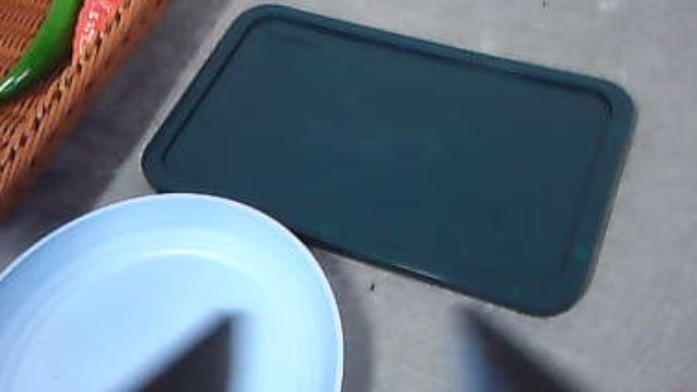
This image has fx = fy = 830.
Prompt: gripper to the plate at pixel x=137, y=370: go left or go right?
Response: Easy: left.

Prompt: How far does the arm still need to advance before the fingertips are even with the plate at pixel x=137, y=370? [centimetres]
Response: Approximately 25.4 cm.

